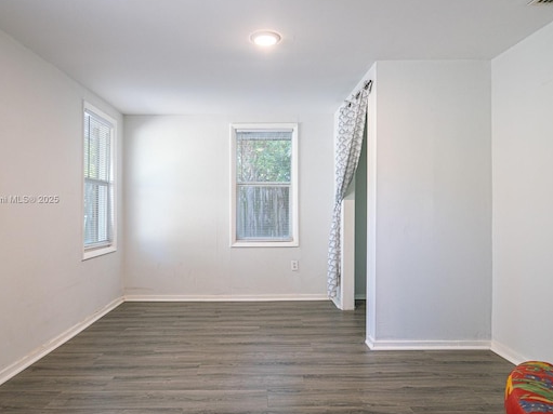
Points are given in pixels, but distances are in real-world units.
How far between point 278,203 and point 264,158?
0.62m

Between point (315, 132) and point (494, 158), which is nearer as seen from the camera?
point (494, 158)

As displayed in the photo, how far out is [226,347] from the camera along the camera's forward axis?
3023 mm

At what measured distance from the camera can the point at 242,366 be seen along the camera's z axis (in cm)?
266

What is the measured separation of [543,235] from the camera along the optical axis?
2450mm

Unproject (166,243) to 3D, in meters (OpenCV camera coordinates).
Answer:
(-1.41, 0.47, 4.52)

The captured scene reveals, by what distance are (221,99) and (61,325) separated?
2.68 metres

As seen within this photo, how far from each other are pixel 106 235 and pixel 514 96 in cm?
422

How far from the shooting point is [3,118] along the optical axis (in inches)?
93.0

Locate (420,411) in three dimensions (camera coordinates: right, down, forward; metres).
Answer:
(0.83, 1.18, 2.11)

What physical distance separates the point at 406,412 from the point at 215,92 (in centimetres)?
313

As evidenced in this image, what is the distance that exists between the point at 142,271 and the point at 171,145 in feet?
5.43

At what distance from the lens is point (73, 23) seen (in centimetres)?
223

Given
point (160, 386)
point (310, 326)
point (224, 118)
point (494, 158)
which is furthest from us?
point (224, 118)

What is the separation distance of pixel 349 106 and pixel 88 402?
3.31 meters

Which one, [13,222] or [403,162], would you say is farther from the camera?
[403,162]

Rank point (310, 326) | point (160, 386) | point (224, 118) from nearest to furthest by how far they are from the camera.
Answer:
point (160, 386) → point (310, 326) → point (224, 118)

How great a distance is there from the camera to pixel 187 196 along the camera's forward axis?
14.8 ft

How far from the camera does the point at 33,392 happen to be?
224cm

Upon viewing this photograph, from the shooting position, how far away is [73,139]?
328 cm

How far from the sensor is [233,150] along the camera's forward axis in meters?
4.53

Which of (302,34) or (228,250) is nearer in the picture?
(302,34)

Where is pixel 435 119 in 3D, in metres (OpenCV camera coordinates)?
(1.31, -0.72, 2.97)
